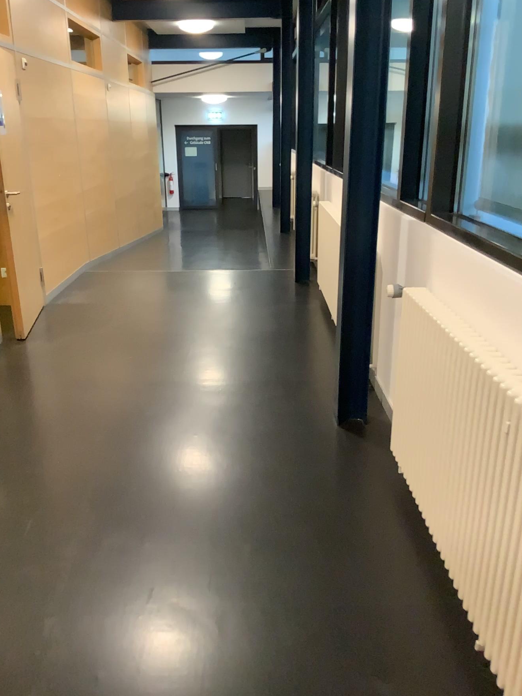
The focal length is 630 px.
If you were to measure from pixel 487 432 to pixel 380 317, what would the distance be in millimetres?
1522

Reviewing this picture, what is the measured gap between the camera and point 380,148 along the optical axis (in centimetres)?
309

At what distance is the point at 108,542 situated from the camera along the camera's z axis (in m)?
2.33

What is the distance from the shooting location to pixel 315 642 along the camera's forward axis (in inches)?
73.3

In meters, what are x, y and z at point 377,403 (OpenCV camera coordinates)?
(0.62, 0.29, 3.32)

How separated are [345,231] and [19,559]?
1.99 meters

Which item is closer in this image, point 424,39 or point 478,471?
point 478,471

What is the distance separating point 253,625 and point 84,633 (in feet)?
1.68

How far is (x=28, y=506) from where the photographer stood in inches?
100

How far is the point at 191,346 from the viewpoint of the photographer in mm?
4367

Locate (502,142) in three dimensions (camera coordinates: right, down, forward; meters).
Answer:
(0.92, -0.78, 2.38)

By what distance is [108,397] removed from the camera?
3567 mm

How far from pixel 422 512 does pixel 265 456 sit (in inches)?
33.0

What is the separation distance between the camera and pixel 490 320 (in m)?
1.94

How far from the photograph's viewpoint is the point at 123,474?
109 inches

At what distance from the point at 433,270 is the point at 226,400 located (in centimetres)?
147

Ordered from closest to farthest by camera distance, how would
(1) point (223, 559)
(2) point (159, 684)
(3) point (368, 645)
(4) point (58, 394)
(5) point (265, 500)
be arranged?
1. (2) point (159, 684)
2. (3) point (368, 645)
3. (1) point (223, 559)
4. (5) point (265, 500)
5. (4) point (58, 394)

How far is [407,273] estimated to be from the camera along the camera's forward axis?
295 cm

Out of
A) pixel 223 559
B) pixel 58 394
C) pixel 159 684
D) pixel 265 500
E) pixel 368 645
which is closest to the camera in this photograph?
pixel 159 684

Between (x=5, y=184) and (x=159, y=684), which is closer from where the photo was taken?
(x=159, y=684)

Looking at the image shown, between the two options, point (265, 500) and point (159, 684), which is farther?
point (265, 500)

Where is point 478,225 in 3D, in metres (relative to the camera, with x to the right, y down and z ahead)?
(0.79, -0.44, 2.26)

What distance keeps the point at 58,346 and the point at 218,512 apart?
2394 mm
